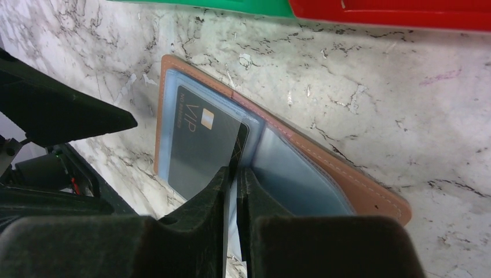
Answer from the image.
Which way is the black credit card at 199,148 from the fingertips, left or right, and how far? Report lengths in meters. left: 0.024
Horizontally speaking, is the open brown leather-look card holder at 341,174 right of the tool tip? Yes
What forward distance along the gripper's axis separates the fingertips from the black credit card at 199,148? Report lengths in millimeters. 19
